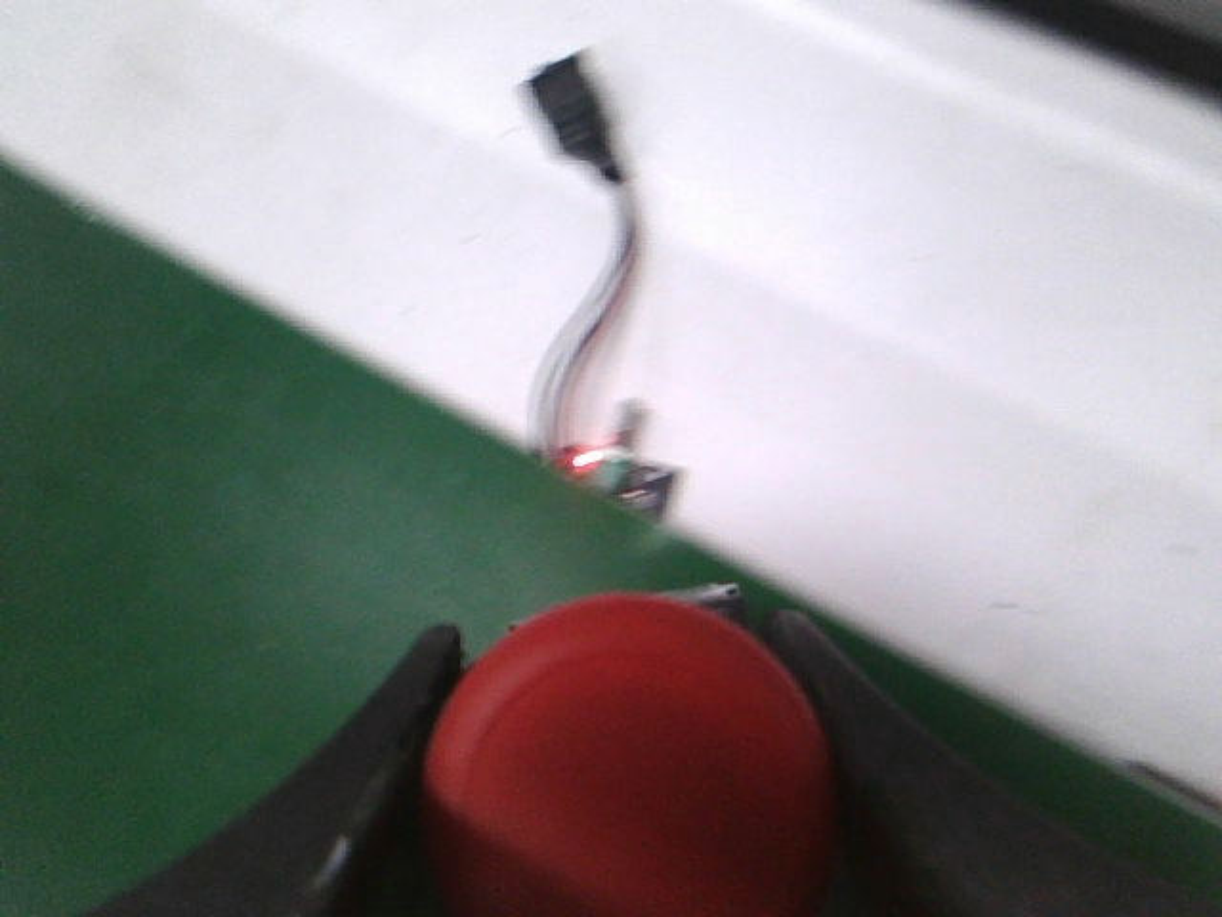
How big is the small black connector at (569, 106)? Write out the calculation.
Real size ≈ 3.2 cm
Edge pixels: (551, 63), (594, 165)
Size in pixels = √((594 − 551)² + (165 − 63)²) = 111 px
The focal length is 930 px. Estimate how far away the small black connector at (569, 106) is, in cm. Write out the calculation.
Distance from the camera = focal length × real size ÷ size in pixels = 930 × 3.2 ÷ 111 = 26.8 cm
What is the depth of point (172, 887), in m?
0.065
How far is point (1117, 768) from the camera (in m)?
0.181
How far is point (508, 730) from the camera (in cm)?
8.2
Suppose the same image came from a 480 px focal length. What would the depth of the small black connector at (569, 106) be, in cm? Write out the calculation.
Distance from the camera = focal length × real size ÷ size in pixels = 480 × 3.2 ÷ 111 = 13.8 cm
